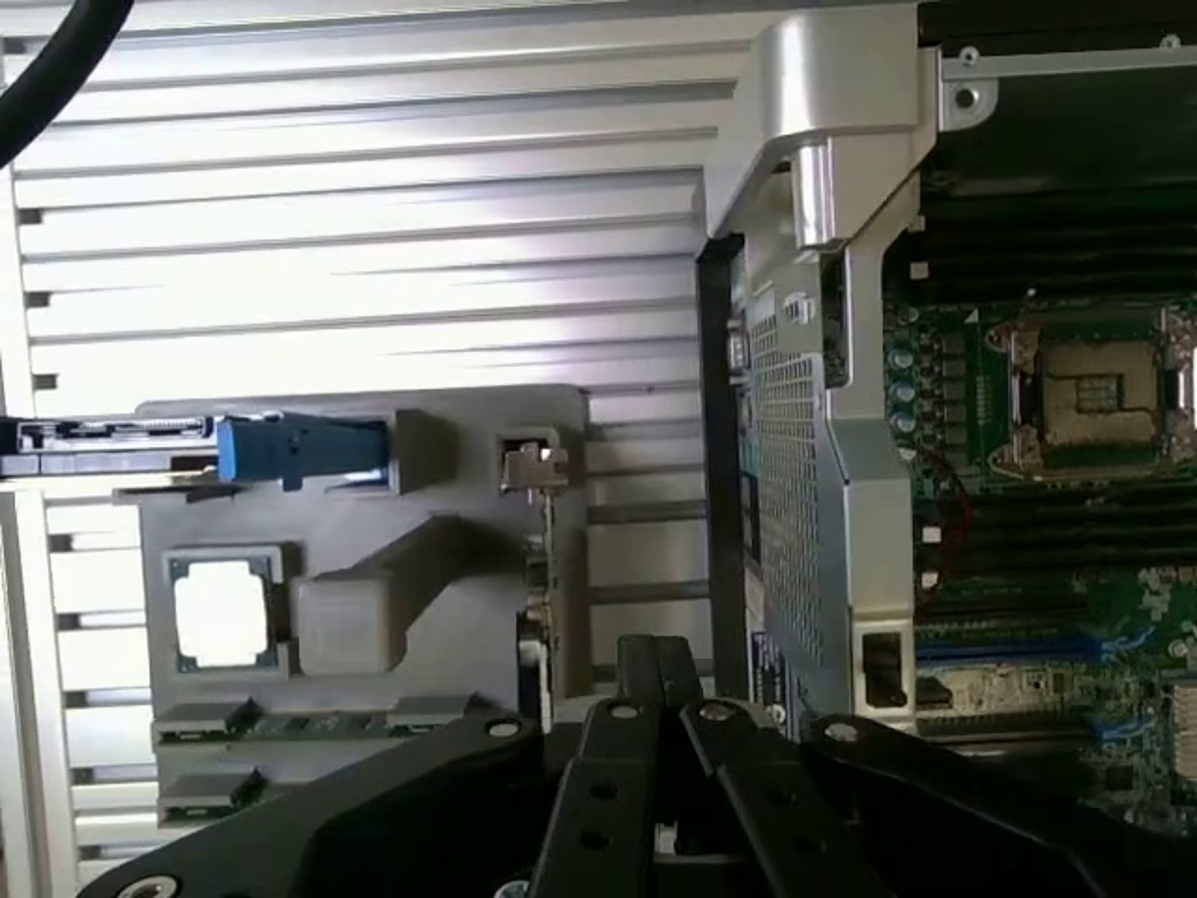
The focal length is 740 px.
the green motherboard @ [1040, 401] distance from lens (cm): 33.1
